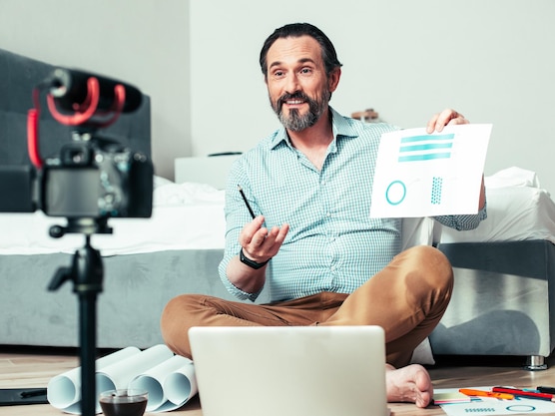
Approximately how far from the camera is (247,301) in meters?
2.18

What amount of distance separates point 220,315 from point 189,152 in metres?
3.16

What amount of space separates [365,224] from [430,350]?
484 mm

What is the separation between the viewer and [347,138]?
1.90m

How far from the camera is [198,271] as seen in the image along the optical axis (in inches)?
90.4

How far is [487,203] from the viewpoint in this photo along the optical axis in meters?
2.12

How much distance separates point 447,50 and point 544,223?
2167mm

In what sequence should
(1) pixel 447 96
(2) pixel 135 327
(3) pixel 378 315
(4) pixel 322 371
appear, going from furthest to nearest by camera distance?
(1) pixel 447 96 > (2) pixel 135 327 > (3) pixel 378 315 > (4) pixel 322 371

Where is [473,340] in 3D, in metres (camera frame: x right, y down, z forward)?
(0.54, 0.36, 2.06)

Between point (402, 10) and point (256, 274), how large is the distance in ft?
9.57

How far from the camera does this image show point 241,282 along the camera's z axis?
168cm

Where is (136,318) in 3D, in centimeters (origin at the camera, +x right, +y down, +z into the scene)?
(-44, 35, 234)

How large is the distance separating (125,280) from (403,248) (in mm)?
895

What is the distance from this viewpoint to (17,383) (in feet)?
6.52

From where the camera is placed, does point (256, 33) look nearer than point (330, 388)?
No

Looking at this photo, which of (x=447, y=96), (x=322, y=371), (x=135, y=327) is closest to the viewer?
(x=322, y=371)

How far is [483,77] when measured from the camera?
400 centimetres

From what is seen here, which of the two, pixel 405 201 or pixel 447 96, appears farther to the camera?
pixel 447 96

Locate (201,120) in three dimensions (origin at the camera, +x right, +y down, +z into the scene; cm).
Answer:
(-48, -55, 468)

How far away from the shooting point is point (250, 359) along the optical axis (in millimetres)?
1251

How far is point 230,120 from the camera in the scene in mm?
4608

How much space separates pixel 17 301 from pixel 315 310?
1238 millimetres
